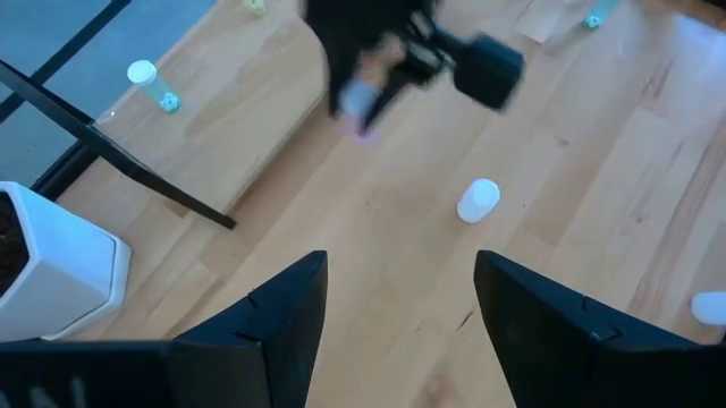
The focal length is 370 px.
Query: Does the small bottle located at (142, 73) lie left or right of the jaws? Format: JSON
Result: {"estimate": "left"}
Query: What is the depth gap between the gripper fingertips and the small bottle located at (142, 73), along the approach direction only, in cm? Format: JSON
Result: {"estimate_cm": 29.9}
